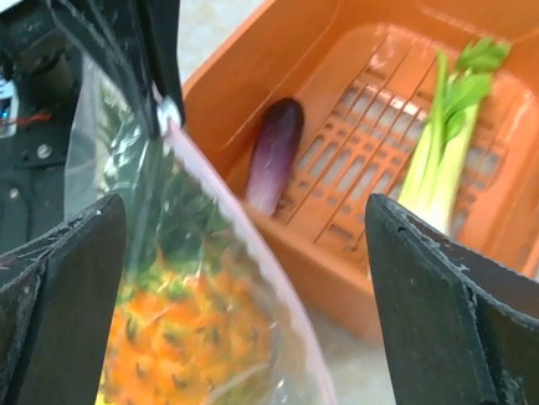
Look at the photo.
To check whether a tray fits between them, you run a ruler from the pineapple toward the purple eggplant. Which way in the picture does it point, right or left?
right
Swiping on a touchscreen showing this image from the purple eggplant straight over to the pineapple, would the swipe go left or right?
left
If the arm drove the camera straight at either of the pineapple or the purple eggplant at the same speed, which would leave less time to stop before impact?
the pineapple
Would the camera flash's light be stronger by the time it reached the purple eggplant than at the pineapple?
no
